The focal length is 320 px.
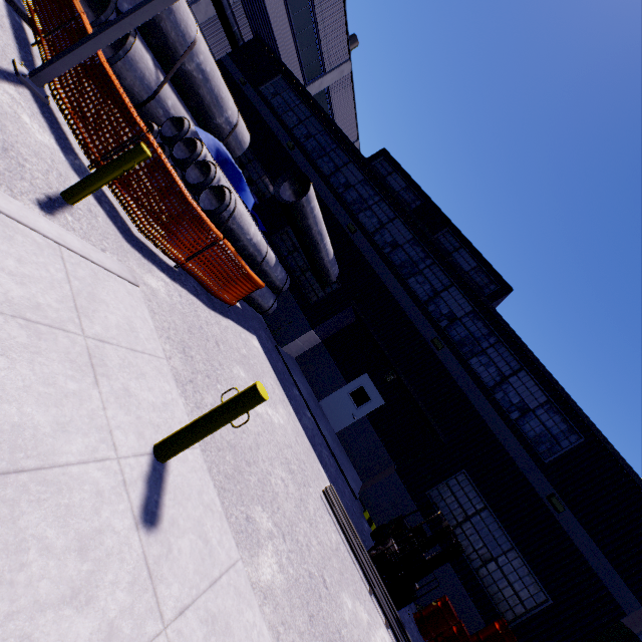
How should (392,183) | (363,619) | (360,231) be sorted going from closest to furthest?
(363,619)
(360,231)
(392,183)

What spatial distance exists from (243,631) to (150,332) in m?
3.39

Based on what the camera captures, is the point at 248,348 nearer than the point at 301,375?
Yes

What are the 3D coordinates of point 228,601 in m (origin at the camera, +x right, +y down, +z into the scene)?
(-0.84, 2.55, 2.92)

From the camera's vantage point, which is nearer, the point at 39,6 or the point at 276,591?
the point at 276,591

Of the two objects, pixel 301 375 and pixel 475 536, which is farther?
pixel 301 375

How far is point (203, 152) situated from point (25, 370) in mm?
8916

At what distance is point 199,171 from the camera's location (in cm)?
944

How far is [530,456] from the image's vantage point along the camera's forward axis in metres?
10.4

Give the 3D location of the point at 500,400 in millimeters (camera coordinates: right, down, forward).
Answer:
(6227, 2774, 11164)

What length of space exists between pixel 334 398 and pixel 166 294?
9.78 m

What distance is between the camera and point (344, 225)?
563 inches

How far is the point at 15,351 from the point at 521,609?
13576 millimetres

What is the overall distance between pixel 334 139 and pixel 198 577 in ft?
57.0

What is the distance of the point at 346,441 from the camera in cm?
1348

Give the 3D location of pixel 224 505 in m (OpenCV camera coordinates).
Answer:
(-1.18, 2.25, 3.92)

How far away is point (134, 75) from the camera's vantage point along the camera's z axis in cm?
951

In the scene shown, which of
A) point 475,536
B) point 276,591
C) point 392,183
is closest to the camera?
point 276,591

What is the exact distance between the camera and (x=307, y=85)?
86.1ft

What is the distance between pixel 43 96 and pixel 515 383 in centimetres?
1431

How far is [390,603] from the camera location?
23.1 feet

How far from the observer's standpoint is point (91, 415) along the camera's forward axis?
269 cm

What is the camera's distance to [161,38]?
9945 mm
